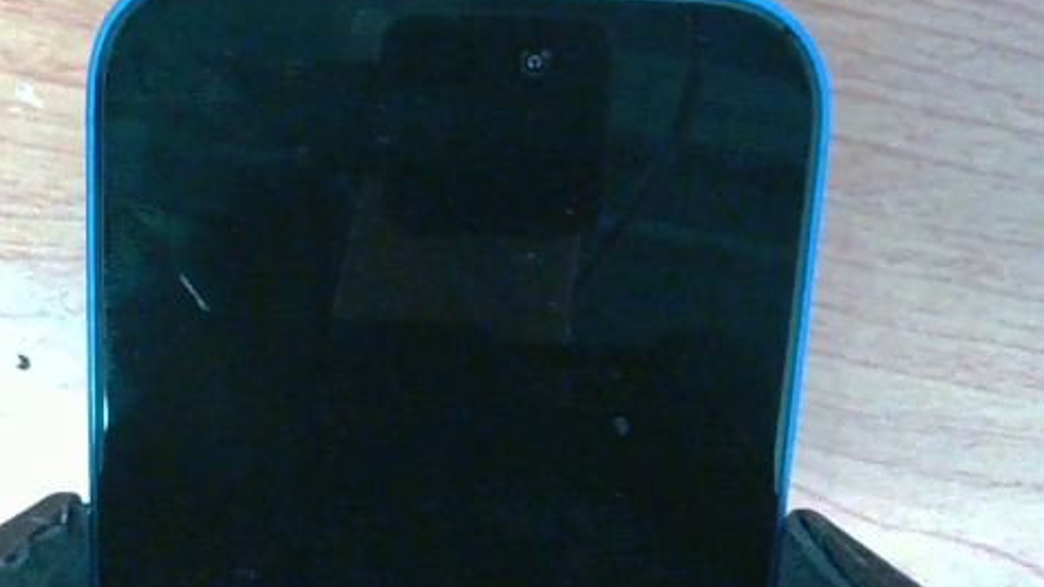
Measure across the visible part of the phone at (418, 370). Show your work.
True size ~ 7.0 cm
Edges: (87, 370), (802, 370)
Size in the image = 802 - 87 = 715 px
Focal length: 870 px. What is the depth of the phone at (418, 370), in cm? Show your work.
Distance = focal length * true size / size in the image = 870 * 7.0 / 715 = 8.5 cm
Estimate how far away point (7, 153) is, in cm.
13.2
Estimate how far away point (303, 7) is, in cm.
8.0
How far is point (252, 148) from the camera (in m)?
0.082
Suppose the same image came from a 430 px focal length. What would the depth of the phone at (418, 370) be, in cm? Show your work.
Distance = focal length * true size / size in the image = 430 * 7.0 / 715 = 4.2 cm
